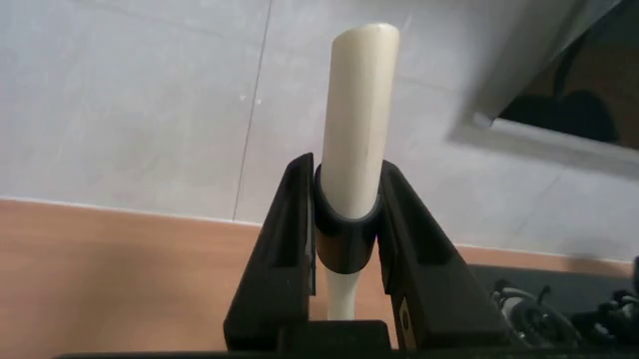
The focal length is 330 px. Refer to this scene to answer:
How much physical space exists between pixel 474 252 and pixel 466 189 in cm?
21.1

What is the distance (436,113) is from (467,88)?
0.07 metres

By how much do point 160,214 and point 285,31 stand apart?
44.1 centimetres

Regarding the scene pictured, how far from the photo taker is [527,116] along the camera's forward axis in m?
0.56

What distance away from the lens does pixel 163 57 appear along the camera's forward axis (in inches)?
20.47

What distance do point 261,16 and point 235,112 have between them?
0.549 ft

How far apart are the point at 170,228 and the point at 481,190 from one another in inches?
28.67

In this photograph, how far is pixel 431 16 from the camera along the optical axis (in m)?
0.55

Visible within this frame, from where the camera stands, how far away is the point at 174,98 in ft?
1.83

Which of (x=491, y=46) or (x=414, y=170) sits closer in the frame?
(x=491, y=46)

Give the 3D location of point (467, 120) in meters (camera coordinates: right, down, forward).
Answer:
(0.314, -0.129, 0.681)

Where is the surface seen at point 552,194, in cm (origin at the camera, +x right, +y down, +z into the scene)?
(63.3, 3.7, 87.1)

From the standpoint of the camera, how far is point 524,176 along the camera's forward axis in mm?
811

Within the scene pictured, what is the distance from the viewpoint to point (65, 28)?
47.7cm

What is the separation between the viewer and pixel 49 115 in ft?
1.78

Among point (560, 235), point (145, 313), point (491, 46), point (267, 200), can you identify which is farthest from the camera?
point (560, 235)

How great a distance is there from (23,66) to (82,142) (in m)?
0.14

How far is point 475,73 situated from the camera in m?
0.62

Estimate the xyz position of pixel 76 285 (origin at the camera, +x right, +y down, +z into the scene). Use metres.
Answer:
(-0.373, 0.161, 0.498)

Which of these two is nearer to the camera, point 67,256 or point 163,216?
point 67,256

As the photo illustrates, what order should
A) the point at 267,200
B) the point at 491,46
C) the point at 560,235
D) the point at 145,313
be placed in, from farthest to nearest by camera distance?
the point at 560,235
the point at 267,200
the point at 491,46
the point at 145,313

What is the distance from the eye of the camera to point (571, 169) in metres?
0.83

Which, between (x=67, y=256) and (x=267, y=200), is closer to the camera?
(x=67, y=256)
